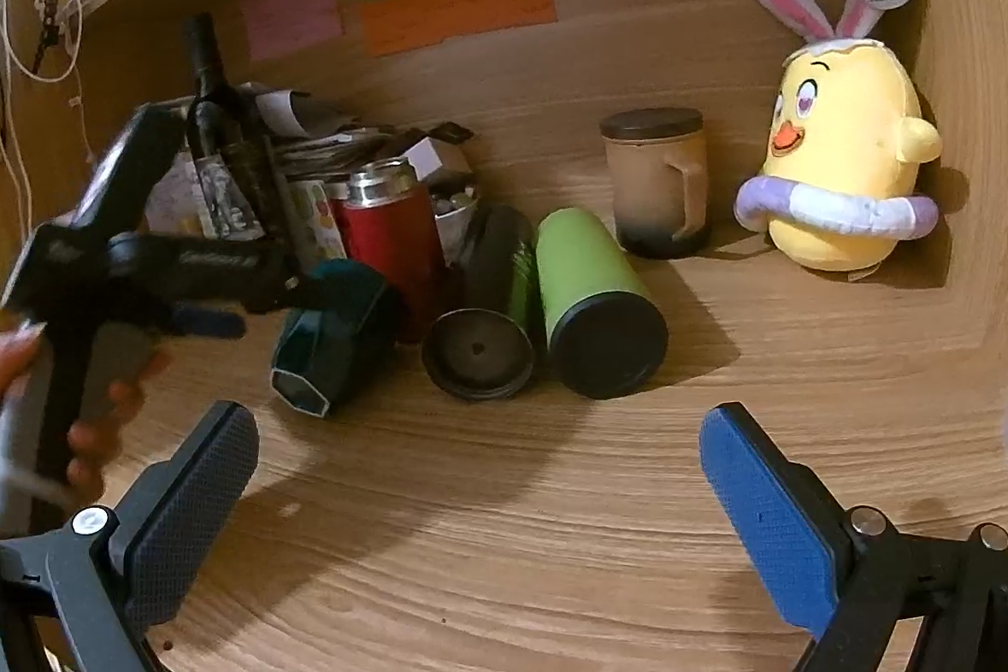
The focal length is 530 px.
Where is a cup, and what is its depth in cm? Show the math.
Location: (333, 335)
Opposite edges: (297, 410), (374, 270)
Size in pixels = sqrt((374 - 297)**2 + (410 - 270)**2) = 160 px
Actual size ~ 10.3 cm
Depth = focal length * actual size / size in pixels = 530 * 10.3 / 160 = 34.1 cm
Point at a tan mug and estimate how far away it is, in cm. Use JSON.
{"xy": [657, 185], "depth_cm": 40.4}
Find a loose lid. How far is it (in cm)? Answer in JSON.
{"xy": [478, 352], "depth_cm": 30.8}
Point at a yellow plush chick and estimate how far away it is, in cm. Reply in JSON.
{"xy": [841, 164], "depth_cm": 28.7}
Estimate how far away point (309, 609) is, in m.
0.183
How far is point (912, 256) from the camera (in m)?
0.331
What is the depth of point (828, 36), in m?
0.334
